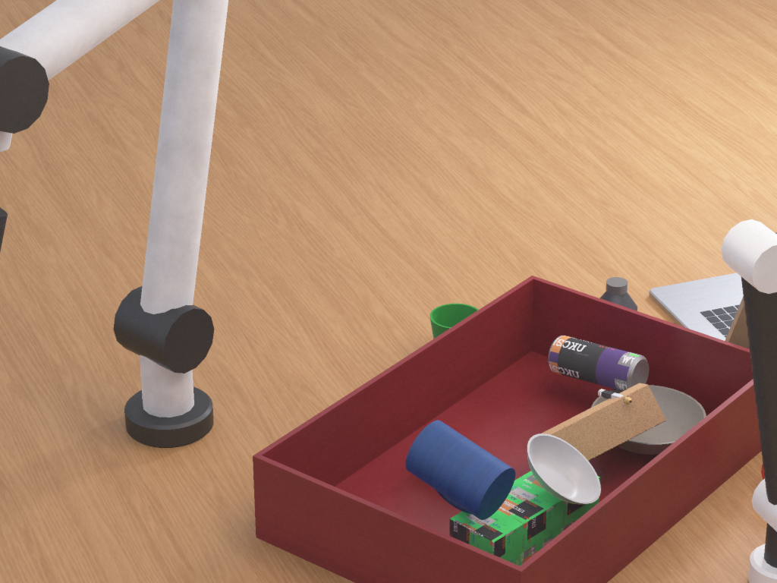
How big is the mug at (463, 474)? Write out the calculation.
Actual size ≈ 12.9 cm
Edges: (413, 441), (504, 501)
Size in the image = √((504 - 413)² + (501 - 441)²) = 109 px
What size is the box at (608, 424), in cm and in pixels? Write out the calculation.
Actual size ≈ 12.2 cm
Edges: (570, 444), (655, 400)
Size in the image = √((655 - 570)² + (444 - 400)²) = 96 px
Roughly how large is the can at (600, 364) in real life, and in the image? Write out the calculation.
Actual size ≈ 14.1 cm
Edges: (548, 351), (647, 377)
Size in the image = √((647 - 548)² + (377 - 351)²) = 102 px
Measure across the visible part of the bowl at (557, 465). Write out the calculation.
Actual size ≈ 10.8 cm
Edges: (530, 438), (593, 501)
Size in the image = √((593 - 530)² + (501 - 438)²) = 89 px
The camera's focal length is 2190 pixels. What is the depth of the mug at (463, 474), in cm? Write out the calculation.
Distance = focal length × actual size / size in the image = 2190 × 12.9 / 109 = 259.2 cm
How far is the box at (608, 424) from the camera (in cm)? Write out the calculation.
Distance = focal length × actual size / size in the image = 2190 × 12.2 / 96 = 278.3 cm
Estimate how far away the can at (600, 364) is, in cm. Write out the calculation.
Distance = focal length × actual size / size in the image = 2190 × 14.1 / 102 = 302.7 cm
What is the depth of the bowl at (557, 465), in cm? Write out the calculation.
Distance = focal length × actual size / size in the image = 2190 × 10.8 / 89 = 265.8 cm
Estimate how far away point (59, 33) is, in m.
2.526
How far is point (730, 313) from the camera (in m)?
3.210
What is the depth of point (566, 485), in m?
2.681
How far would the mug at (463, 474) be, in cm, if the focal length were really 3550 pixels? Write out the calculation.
Distance = focal length × actual size / size in the image = 3550 × 12.9 / 109 = 420.1 cm
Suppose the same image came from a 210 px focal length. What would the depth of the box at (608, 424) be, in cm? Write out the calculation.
Distance = focal length × actual size / size in the image = 210 × 12.2 / 96 = 26.7 cm
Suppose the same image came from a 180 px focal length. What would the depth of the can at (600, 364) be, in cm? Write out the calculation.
Distance = focal length × actual size / size in the image = 180 × 14.1 / 102 = 24.9 cm
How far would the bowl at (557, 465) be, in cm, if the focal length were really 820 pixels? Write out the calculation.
Distance = focal length × actual size / size in the image = 820 × 10.8 / 89 = 99.5 cm
